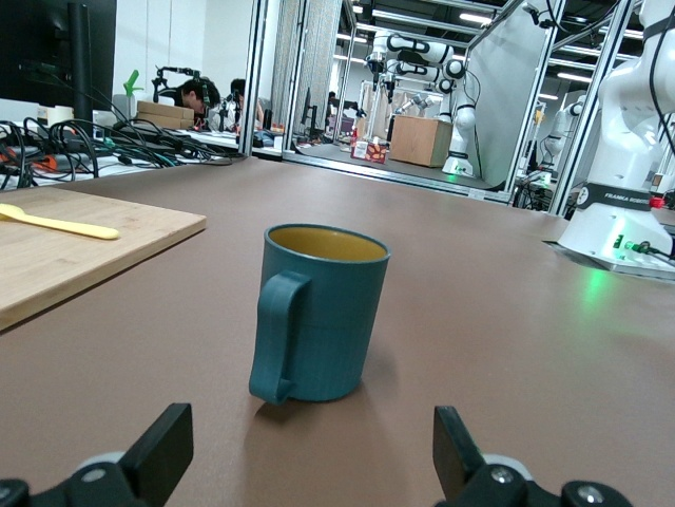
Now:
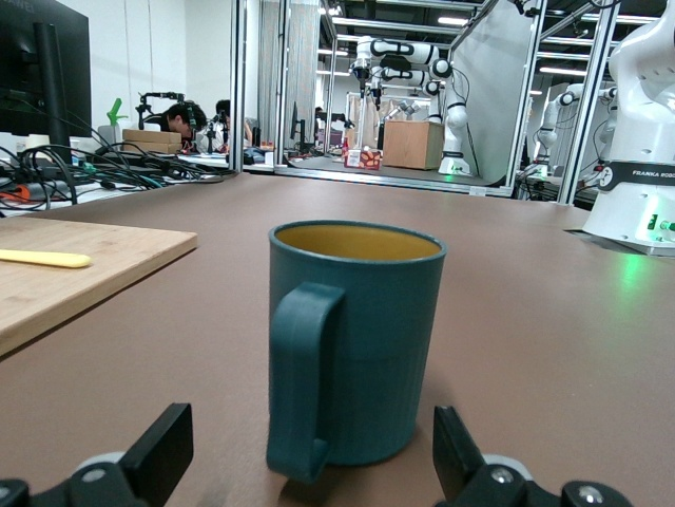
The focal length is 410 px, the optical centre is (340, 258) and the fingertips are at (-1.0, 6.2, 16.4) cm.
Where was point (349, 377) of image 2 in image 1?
[310, 337]
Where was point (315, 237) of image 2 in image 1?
[298, 237]
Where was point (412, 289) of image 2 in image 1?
[360, 282]
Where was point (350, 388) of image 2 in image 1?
[310, 345]
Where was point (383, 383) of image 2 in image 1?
[334, 345]
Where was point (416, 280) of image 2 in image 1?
[363, 276]
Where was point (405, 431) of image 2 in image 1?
[349, 382]
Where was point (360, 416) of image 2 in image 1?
[316, 366]
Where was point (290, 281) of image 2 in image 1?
[275, 268]
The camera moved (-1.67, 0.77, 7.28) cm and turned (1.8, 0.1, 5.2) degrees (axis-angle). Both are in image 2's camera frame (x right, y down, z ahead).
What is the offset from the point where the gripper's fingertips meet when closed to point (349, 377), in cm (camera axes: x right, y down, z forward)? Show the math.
In image 1: (310, 337)
Lens distortion: small
Corrected for the turn = (310, 337) rotated by (-1.8, -0.1, -5.2) degrees = (317, 353)
Disparity in x = 317 − 349 = -32 px
Pixels from centre = 317 − 340 = -23 px
Depth = (focal length × move right − pixels from centre × move ahead) ÷ disparity = (410 × (-1.67) − (-23) × 7.28) ÷ (-32) = (-684.7 − (-167.44)) ÷ (-32) = -517.26 ÷ (-32) = 16.2 cm
Right of the camera = (x − centre x) × depth ÷ focal length = (349 − 340) × 16.2 ÷ 410 = 0.4 cm
Down from the camera = (y − centre y) × depth ÷ focal length = (377 − 258) × 16.2 ÷ 410 = 4.7 cm
Offset = (right, down, depth) − fingertips = (0.4, 4.7, 16.2) − (-1.0, 6.2, 16.4) = (1.4, -1.5, -0.2) cm
If I closed now, would that point be between the fingertips? maybe
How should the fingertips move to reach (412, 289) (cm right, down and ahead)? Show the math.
In image 1: (360, 282)
Lens distortion: small
Corrected for the turn = (360, 282) rotated by (-1.8, -0.1, -5.2) degrees = (362, 293)
Disparity in x = 362 − 412 = -50 px
Pixels from centre = 362 − 340 = 22 px
Depth = (focal length × move right − pixels from centre × move ahead) ÷ disparity = (410 × (-1.67) − 22 × 7.28) ÷ (-50) = (-684.7 − 160.16) ÷ (-50) = -844.86 ÷ (-50) = 16.9 cm
Right of the camera = (x − centre x) × depth ÷ focal length = (412 − 340) × 16.9 ÷ 410 = 3.0 cm
Down from the camera = (y − centre y) × depth ÷ focal length = (289 − 258) × 16.9 ÷ 410 = 1.3 cm
Offset = (right, down, depth) − fingertips = (3.0, 1.3, 16.9) − (-1.0, 6.2, 16.4) = (4.0, -4.9, 0.5) cm
If I closed now, would that point be between the fingertips? no
